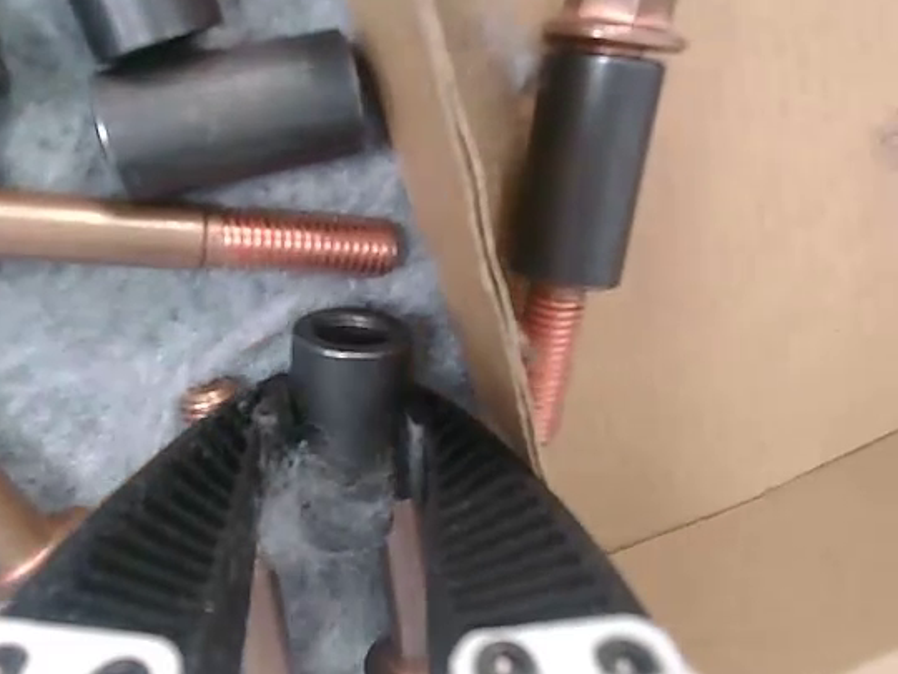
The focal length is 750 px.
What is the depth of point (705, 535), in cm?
16.4
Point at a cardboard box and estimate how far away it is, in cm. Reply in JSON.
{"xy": [724, 455], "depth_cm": 16.8}
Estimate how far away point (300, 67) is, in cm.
11.1
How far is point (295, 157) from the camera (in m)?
0.117
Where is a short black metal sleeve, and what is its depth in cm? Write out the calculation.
Location: (597, 99)
Endpoints: (566, 285), (605, 56)
Apparent span = √((605 - 566)² + (285 - 56)²) = 232 px
Physical span ≈ 3.8 cm
Depth = focal length · physical span / apparent span = 750 · 3.8 / 232 = 12.3 cm
